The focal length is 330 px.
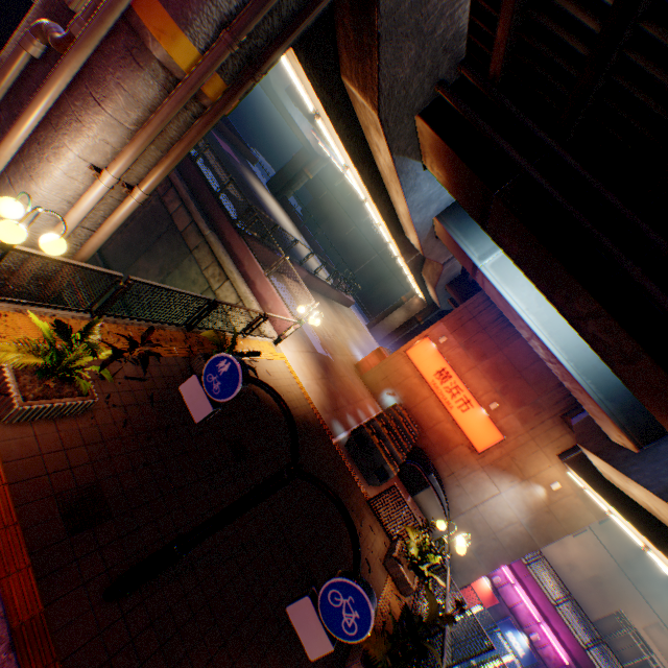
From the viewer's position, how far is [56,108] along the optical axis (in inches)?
194

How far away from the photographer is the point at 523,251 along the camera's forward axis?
7203 mm

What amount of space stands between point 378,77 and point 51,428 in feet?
25.5

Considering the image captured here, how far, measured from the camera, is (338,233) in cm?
4897

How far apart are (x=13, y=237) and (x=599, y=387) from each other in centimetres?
1374

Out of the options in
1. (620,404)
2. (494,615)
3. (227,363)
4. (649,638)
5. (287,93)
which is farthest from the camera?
(649,638)

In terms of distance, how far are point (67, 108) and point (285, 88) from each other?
29685mm

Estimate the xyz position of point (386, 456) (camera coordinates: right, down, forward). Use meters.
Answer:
(1.93, 4.49, 12.23)

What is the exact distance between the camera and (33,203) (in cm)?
517

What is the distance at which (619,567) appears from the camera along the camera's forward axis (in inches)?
1375

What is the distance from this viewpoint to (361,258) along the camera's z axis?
47.4m

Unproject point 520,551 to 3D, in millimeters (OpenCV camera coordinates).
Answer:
(9492, 11087, 17016)

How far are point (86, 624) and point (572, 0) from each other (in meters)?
10.3

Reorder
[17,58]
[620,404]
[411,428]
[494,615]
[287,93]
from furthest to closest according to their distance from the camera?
[287,93]
[494,615]
[411,428]
[620,404]
[17,58]

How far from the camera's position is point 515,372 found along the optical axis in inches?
700

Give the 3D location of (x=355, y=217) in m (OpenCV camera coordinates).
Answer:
(3.09, -16.82, 48.28)

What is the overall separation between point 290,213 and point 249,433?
35626 mm

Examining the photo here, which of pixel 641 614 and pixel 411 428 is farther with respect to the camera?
pixel 641 614

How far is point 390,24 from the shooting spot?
523cm

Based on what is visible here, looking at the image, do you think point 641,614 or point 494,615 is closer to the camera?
point 494,615

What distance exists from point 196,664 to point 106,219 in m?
7.06

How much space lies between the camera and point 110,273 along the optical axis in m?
6.23

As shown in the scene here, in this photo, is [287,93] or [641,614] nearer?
[287,93]
